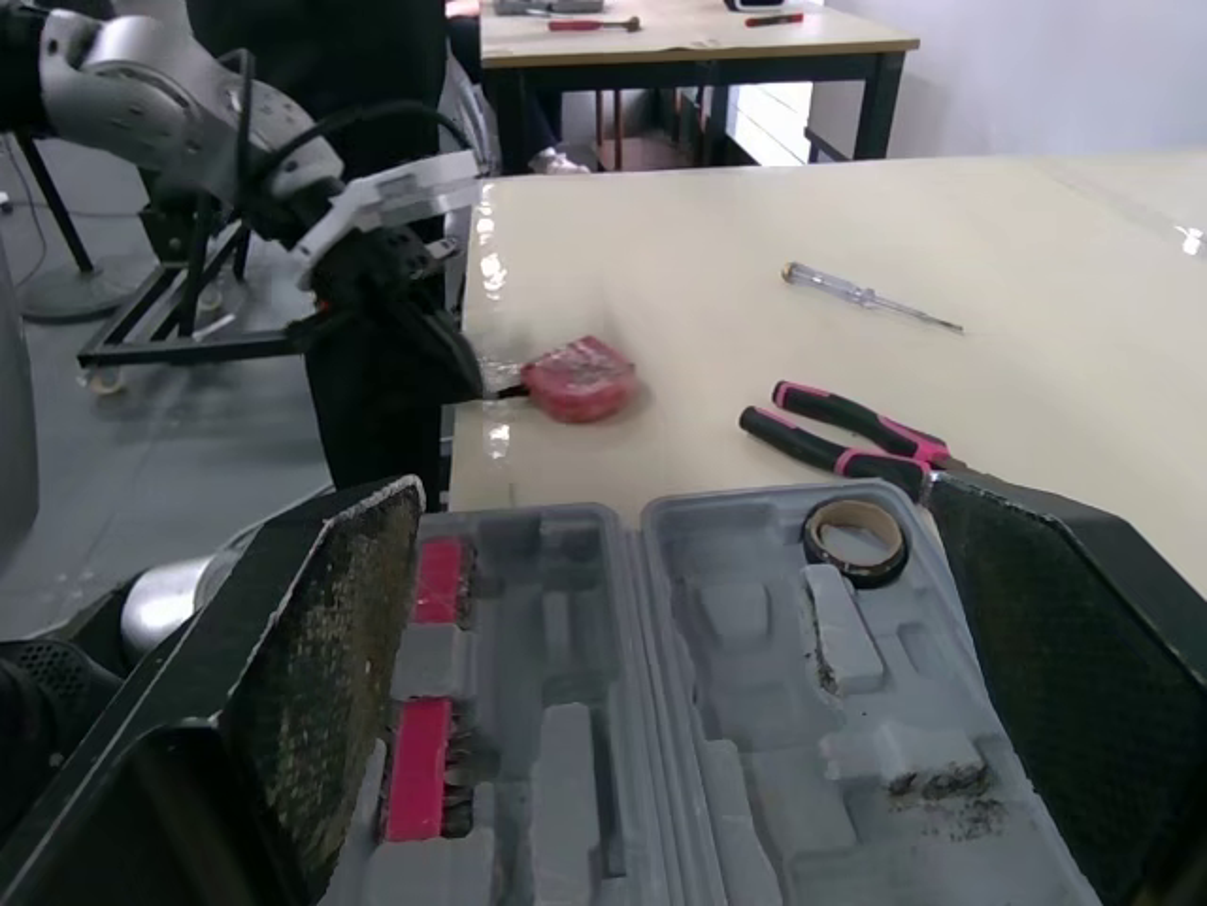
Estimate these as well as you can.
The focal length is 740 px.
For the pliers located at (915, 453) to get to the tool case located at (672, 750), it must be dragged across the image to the left.
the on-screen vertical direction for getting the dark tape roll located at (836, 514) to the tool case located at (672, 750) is down
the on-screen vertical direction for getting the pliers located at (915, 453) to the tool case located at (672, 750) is down
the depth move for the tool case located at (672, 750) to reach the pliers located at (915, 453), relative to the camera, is farther
